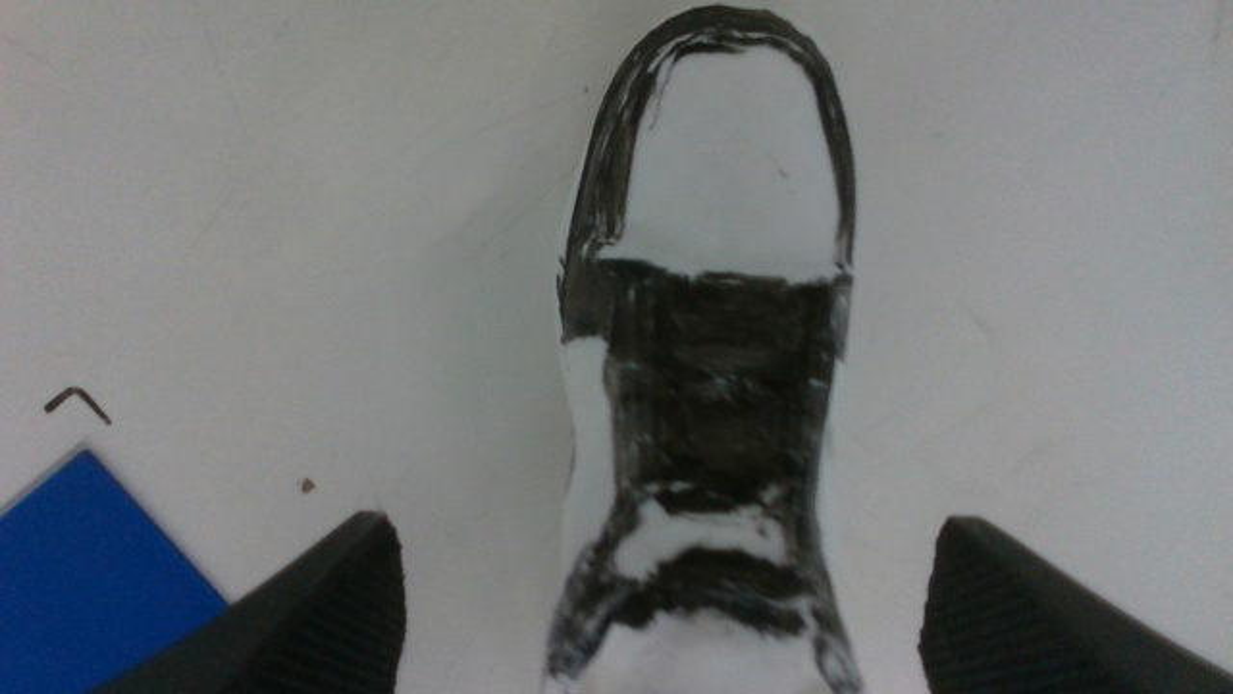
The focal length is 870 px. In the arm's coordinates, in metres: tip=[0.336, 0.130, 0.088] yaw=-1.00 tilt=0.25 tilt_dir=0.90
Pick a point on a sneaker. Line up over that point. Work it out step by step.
Sneaker: at (704, 386)
Spot straight below the gripper: (669, 530)
Gap right in the picture ~ 0.005 m
Gap up in the picture ~ 0.021 m
Picture right, in the arm's axes = (cos(yaw), sin(yaw)) = (cos(-1.00), sin(-1.00)) = (0.540, -0.841)
Picture up, in the arm's axes = (-sin(yaw), cos(yaw)) = (0.841, 0.540)
Move = gap right * picture right + gap up * picture up = 0.005 * (0.540, -0.841) + 0.021 * (0.841, 0.540) = (0.020, 0.007) m
New position = tip + move = (0.336, 0.130) + (0.020, 0.007) = (0.356, 0.137) m
Length of the move = sqrt(0.020**2 + 0.007**2) = 0.021 m
Lined up before the move (within 0.02 m)? 0.021 >= 0.02, so no
